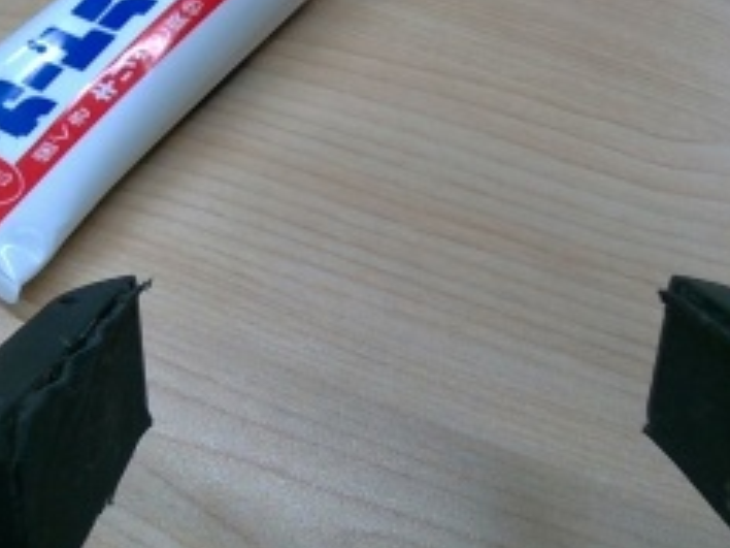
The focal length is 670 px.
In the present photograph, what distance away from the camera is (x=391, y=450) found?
135 millimetres

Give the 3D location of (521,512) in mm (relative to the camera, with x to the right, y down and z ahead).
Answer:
(30, 45, 129)

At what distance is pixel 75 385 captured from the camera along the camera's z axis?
72mm

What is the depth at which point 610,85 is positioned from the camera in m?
0.19

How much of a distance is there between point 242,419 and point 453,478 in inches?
1.72

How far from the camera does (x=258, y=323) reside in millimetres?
148

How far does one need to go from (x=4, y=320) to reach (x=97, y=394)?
0.08 metres

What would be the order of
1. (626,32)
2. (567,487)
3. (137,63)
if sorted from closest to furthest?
(567,487), (137,63), (626,32)

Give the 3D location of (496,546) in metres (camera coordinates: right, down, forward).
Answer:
(0.024, 0.051, 0.126)

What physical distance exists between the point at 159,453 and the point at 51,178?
65mm

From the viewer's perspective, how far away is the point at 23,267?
14.2 centimetres

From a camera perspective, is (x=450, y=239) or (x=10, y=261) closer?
(x=10, y=261)

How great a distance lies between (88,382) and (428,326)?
0.09 metres

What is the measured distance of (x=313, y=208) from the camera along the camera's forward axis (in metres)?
0.17

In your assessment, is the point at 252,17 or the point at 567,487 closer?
the point at 567,487

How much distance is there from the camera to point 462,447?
0.444 ft

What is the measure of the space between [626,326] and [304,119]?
96 millimetres

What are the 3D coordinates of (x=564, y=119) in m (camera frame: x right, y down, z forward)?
(0.054, -0.042, 0.185)

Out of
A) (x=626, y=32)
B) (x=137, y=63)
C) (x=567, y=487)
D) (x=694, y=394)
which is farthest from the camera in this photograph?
(x=626, y=32)

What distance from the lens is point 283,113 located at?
18.2 cm

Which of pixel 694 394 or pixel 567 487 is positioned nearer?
pixel 694 394

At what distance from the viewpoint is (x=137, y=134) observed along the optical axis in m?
0.16
